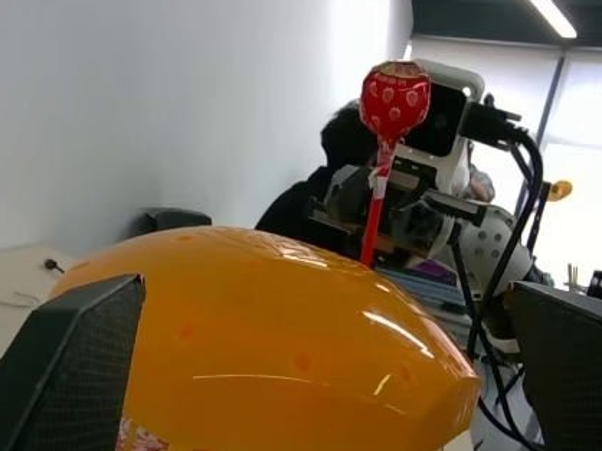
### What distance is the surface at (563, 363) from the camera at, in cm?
approximately 8.4 cm

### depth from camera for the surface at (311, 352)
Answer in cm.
approximately 13.7 cm

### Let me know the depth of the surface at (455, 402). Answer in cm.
approximately 15.5 cm

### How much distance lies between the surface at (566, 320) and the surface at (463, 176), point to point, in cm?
approximately 25.9 cm

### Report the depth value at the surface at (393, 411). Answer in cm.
approximately 13.8 cm

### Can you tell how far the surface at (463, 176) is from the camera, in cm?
approximately 33.3 cm

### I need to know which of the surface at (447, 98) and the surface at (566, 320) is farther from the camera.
the surface at (447, 98)

